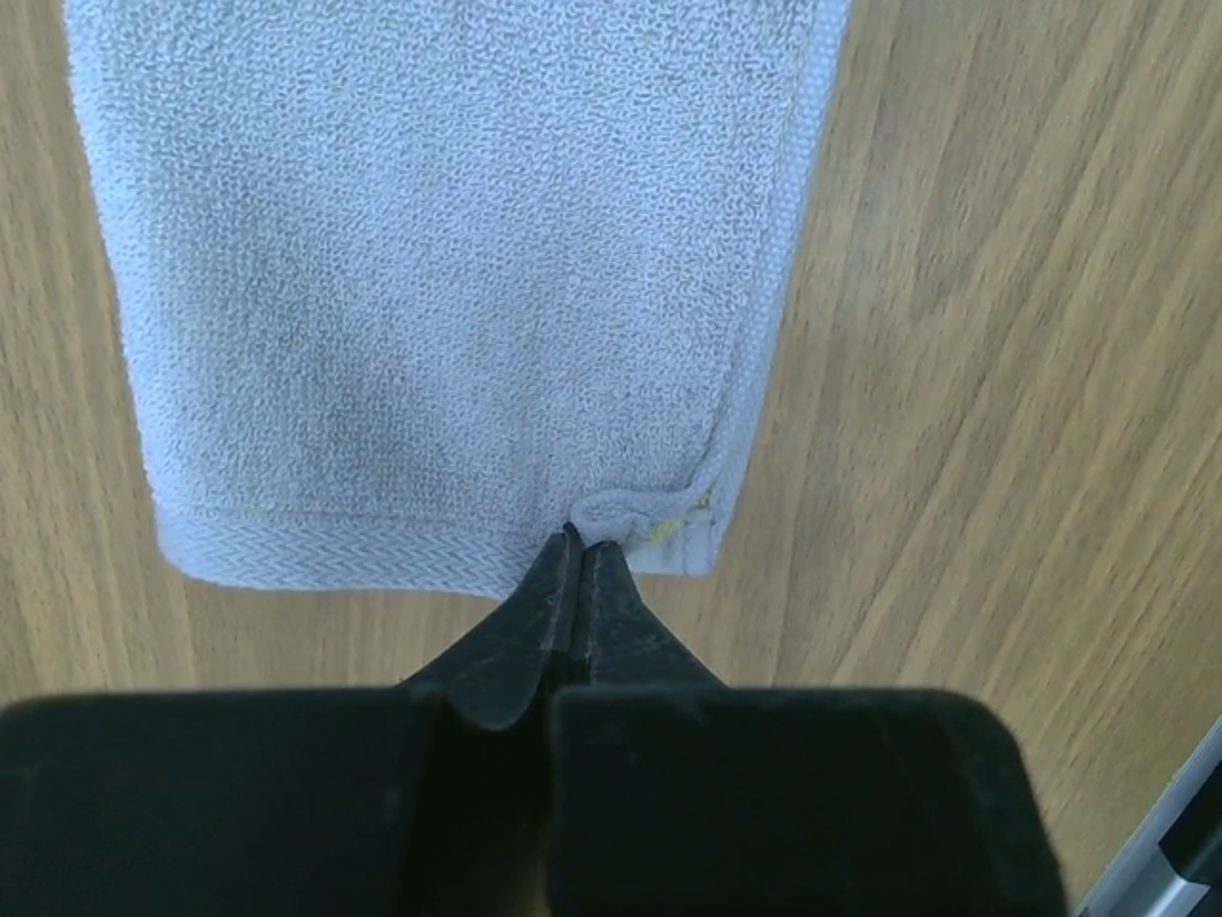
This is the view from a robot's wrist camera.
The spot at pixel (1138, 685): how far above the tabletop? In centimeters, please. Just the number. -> 0.0
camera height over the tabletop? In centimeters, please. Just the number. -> 14.4
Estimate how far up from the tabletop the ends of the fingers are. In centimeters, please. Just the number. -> 1.7
